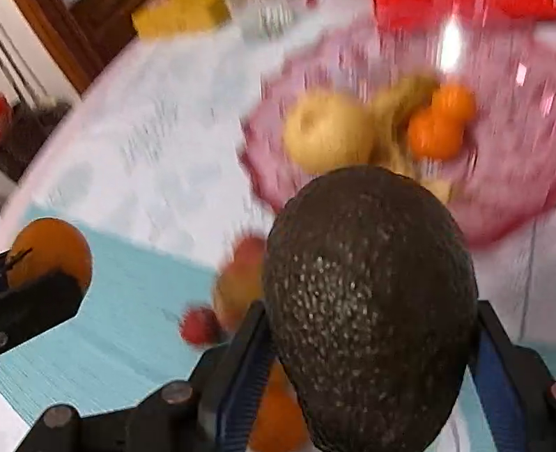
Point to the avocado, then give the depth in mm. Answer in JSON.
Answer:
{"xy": [369, 317], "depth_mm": 84}

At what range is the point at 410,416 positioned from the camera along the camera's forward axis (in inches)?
3.36

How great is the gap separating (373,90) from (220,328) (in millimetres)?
258

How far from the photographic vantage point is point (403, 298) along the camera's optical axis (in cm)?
8.4

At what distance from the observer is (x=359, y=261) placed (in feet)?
0.289

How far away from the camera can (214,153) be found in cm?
44.5

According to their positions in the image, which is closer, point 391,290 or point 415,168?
point 391,290

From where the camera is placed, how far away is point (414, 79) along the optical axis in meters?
0.350

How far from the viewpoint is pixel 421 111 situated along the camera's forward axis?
1.062 ft

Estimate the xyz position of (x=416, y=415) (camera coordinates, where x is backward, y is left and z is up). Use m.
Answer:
(-0.086, -0.029, -0.043)

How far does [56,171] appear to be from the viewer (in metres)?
0.560

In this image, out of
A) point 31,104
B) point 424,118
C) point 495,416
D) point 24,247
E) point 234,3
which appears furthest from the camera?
point 31,104

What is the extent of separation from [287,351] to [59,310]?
0.307 feet

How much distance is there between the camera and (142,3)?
57.63 inches

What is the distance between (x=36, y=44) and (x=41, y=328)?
1517 mm

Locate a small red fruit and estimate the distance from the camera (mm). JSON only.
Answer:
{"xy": [200, 326], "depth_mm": 308}

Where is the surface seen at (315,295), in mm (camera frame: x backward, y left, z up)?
(-91, -8, -15)

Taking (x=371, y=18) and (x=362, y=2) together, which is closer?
(x=371, y=18)

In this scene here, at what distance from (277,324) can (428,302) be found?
35 mm
